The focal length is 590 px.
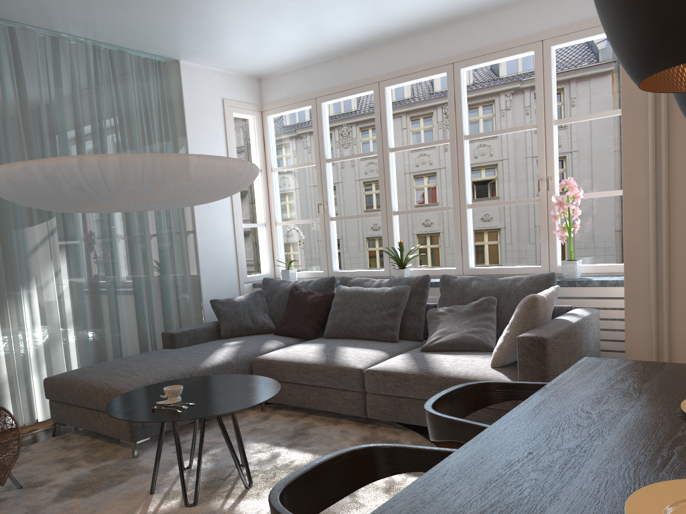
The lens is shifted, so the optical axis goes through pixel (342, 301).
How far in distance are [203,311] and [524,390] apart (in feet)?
12.4

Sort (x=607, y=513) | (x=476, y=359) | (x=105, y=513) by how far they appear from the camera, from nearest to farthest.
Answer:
(x=607, y=513) → (x=105, y=513) → (x=476, y=359)

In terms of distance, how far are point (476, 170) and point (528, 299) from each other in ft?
197

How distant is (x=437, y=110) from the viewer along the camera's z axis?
202 feet

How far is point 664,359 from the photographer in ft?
10.1

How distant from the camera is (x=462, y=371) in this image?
10.7 ft

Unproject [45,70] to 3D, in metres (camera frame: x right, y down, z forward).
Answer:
(-2.08, -1.62, 4.14)

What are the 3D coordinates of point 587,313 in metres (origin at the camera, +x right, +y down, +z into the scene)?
(1.45, 0.07, 3.52)

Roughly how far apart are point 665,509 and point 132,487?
2.62 m

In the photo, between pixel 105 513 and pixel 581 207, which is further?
pixel 581 207

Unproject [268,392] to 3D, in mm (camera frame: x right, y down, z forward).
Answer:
(-362, 445, 2895)

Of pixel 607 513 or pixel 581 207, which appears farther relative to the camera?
pixel 581 207

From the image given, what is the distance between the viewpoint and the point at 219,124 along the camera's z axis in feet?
17.7

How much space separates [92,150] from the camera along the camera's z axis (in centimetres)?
442

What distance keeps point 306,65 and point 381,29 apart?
1004 millimetres

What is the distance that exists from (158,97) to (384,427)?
10.7 feet

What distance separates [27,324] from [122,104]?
1841 mm

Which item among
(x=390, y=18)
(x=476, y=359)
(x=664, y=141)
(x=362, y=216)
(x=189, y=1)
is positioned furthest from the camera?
(x=362, y=216)

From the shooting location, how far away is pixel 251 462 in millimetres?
3234

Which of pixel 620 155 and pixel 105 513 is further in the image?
pixel 620 155

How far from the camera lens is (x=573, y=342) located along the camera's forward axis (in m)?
3.20

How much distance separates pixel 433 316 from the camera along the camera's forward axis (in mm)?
4014

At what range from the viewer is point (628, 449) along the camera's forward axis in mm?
1353
